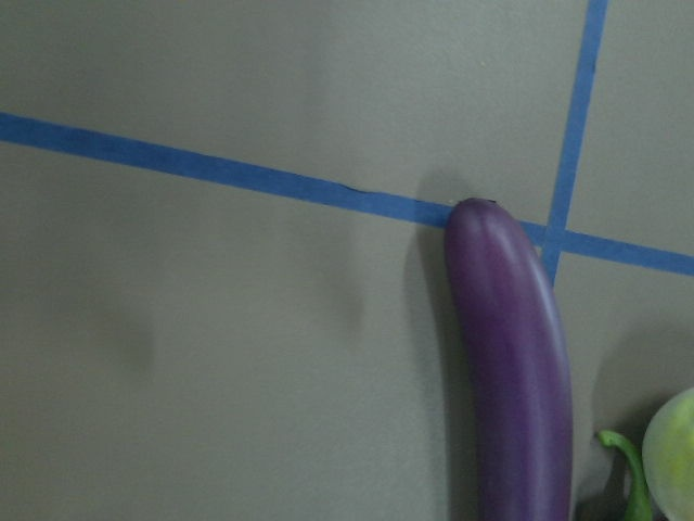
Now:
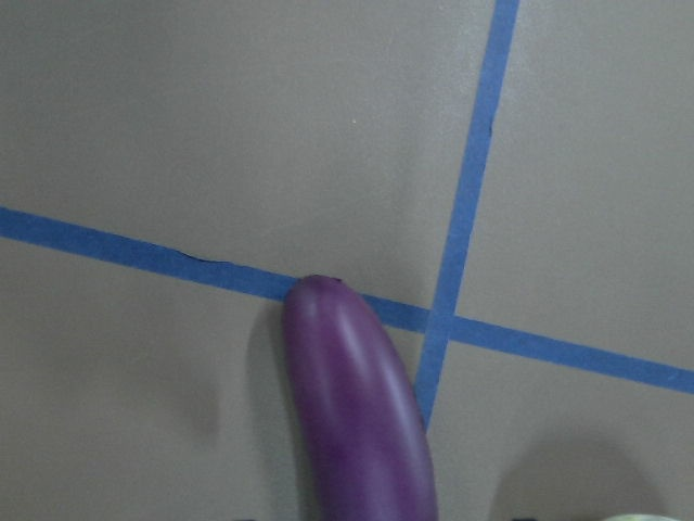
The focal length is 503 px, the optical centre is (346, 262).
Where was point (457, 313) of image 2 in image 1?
[567, 228]
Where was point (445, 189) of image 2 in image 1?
[557, 121]
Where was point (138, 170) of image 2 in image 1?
[306, 115]
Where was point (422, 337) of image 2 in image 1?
[540, 249]
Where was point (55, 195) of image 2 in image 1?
[240, 140]
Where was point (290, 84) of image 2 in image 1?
[428, 31]
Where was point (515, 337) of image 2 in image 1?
[613, 246]
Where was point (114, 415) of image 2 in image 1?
[298, 325]
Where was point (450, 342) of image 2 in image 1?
[562, 252]
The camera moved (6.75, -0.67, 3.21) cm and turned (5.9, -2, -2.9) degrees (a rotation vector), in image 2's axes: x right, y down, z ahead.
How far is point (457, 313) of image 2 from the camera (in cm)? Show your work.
In image 1: (567, 228)
Lens distortion: small
Without the rotation = (567, 228) rotated by (-5.9, 2, 2.9) degrees = (588, 292)
Disparity in x = 588 - 457 = 131 px
Pixels from centre = 588 - 346 = 242 px
Depth = (focal length * move right - pixels from centre * move ahead) / disparity = (503 * 6.75 - 242 * 3.21) / 131 = (3395.25 - 776.82) / 131 = 2618.43 / 131 = 20.0 cm
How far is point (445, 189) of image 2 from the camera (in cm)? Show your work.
In image 1: (557, 121)
Lens distortion: small
Without the rotation = (557, 121) rotated by (-5.9, 2, 2.9) degrees = (579, 185)
Disparity in x = 579 - 445 = 134 px
Pixels from centre = 579 - 346 = 233 px
Depth = (focal length * move right - pixels from centre * move ahead) / disparity = (503 * 6.75 - 233 * 3.21) / 134 = (3395.25 - 747.93) / 134 = 2647.32 / 134 = 19.8 cm
